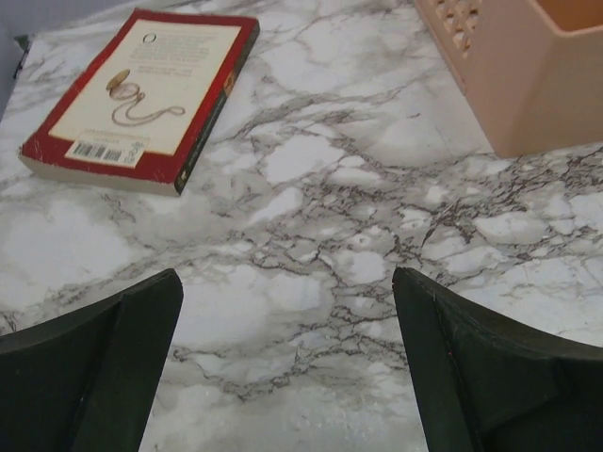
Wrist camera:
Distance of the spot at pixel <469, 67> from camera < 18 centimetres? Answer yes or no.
No.

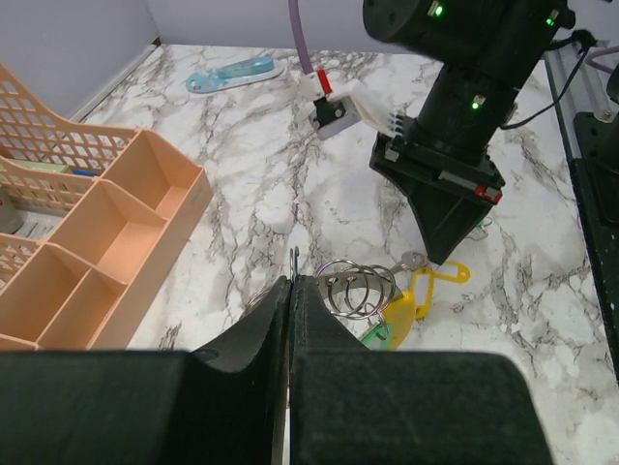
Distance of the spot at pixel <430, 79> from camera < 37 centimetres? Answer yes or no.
No.

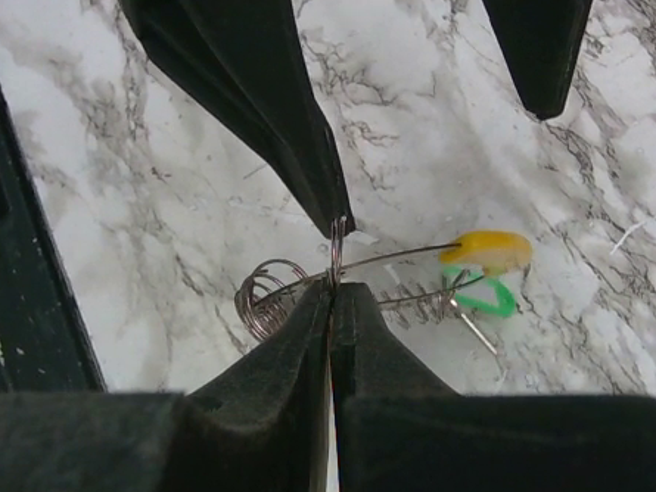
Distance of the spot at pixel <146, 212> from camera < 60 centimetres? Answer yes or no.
Yes.

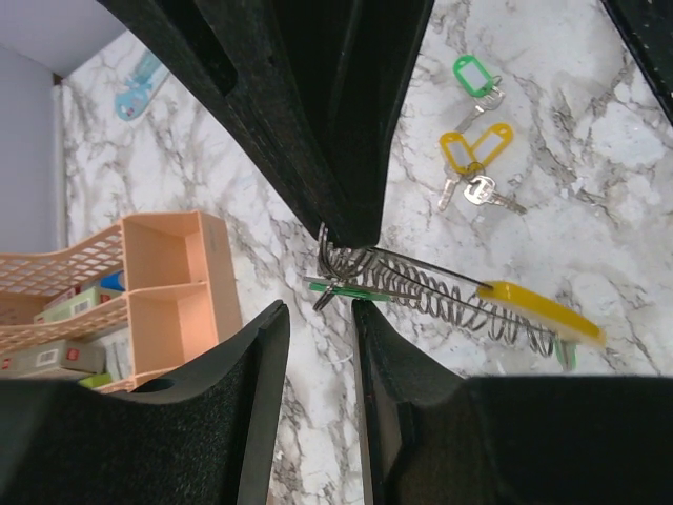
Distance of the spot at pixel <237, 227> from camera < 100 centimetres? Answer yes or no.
Yes.

